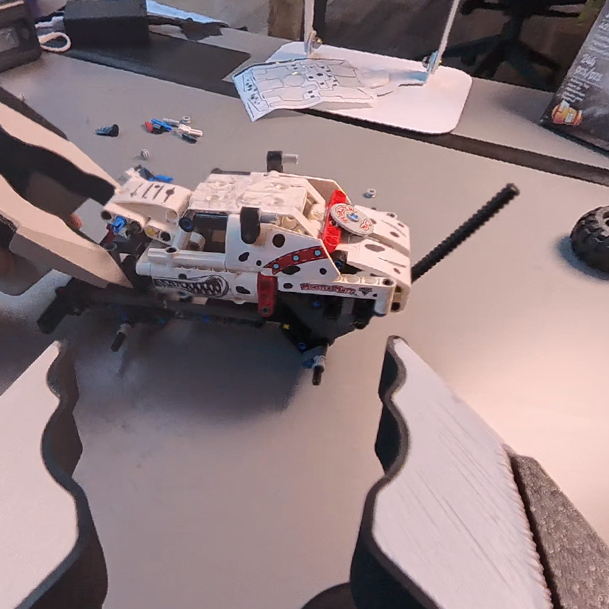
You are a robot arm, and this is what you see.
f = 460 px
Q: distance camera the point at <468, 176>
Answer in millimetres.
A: 456 millimetres
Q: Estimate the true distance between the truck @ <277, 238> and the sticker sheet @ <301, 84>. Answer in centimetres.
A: 36.4 centimetres
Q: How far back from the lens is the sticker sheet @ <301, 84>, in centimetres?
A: 52.7 centimetres
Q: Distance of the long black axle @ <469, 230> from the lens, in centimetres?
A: 26.3 centimetres
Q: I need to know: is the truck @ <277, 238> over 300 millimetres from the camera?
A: no
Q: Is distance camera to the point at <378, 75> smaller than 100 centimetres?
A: yes
